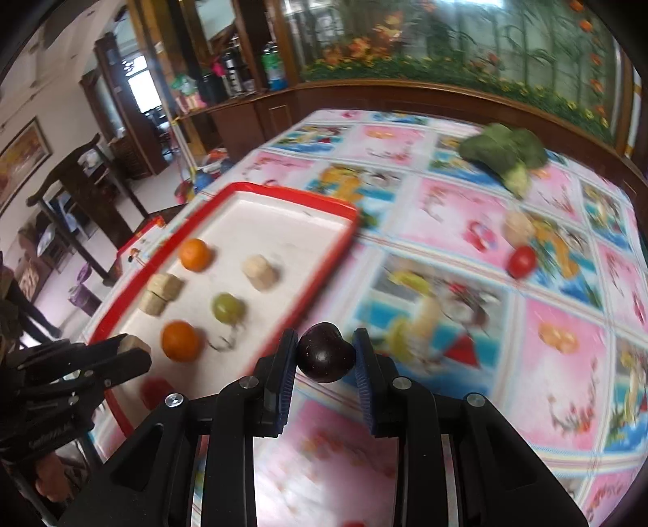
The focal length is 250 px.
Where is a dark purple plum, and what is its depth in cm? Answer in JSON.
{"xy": [325, 358], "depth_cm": 10.4}
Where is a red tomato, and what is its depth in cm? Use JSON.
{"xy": [521, 262], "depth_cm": 16.5}
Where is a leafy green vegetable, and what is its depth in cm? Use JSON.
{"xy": [506, 152], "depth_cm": 23.1}
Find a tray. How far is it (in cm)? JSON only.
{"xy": [324, 264], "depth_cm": 19.5}
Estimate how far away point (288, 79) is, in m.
1.06
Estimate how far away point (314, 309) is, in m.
0.21
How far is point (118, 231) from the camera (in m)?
0.77
